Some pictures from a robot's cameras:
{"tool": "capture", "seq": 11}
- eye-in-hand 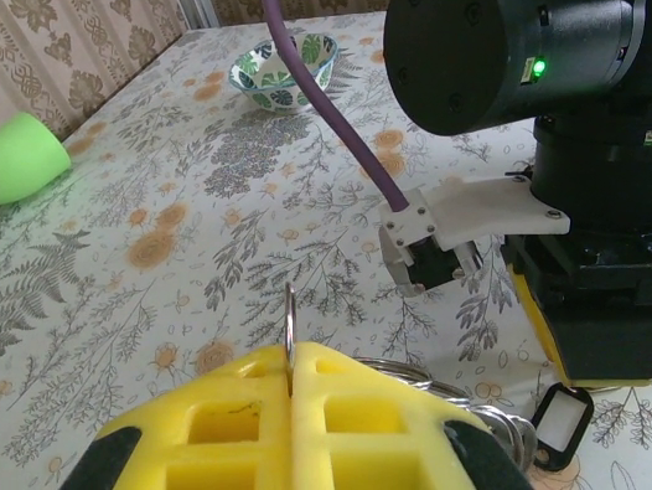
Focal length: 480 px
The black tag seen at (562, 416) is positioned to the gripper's right.
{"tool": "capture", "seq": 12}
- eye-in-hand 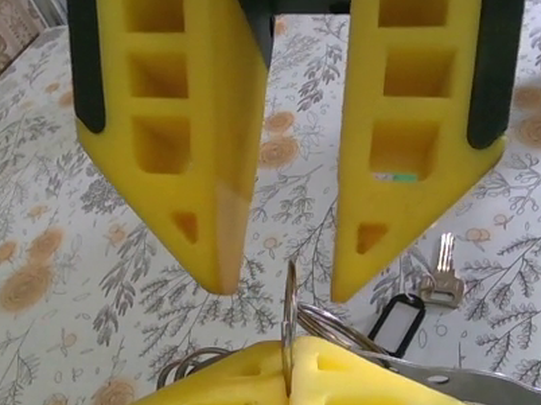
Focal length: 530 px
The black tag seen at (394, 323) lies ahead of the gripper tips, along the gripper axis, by 15.8 cm.
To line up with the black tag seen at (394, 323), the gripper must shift right.
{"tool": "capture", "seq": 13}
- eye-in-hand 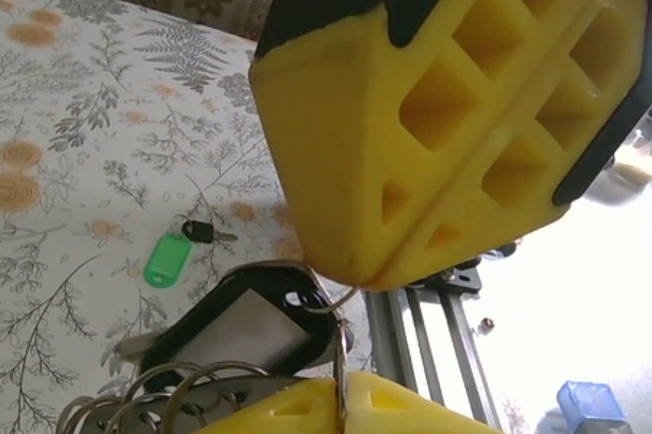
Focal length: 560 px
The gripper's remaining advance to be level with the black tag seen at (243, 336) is 1.0 cm.
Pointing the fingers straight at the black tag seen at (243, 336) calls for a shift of 1.8 cm to the left and 0.6 cm up.
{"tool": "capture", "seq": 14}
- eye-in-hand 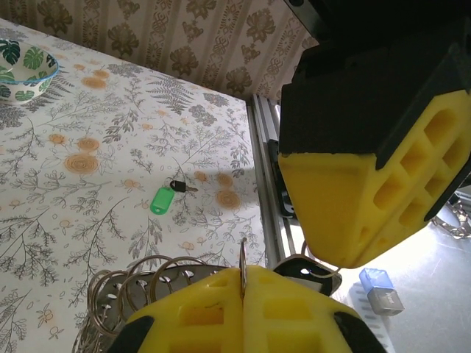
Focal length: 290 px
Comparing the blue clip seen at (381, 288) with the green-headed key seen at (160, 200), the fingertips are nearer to the green-headed key.
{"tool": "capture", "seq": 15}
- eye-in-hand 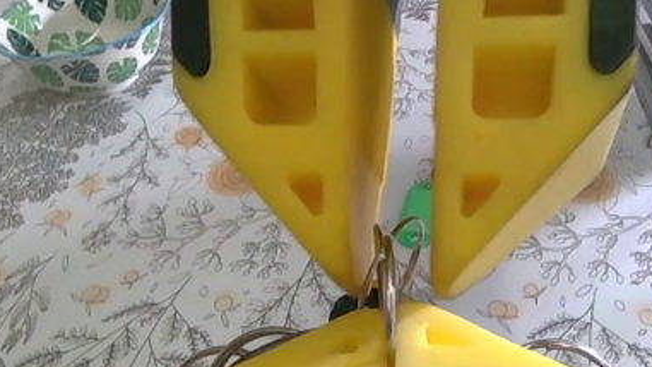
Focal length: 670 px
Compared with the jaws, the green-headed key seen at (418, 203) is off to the right.
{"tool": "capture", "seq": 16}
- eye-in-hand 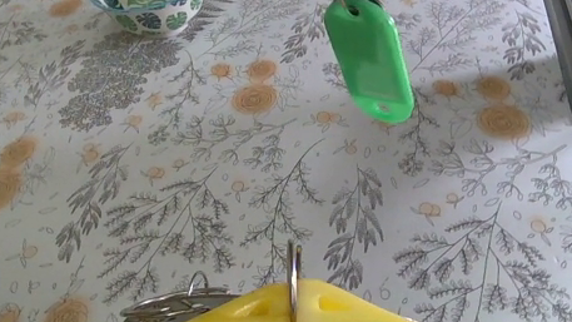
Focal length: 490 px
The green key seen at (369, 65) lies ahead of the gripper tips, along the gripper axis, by 6.4 cm.
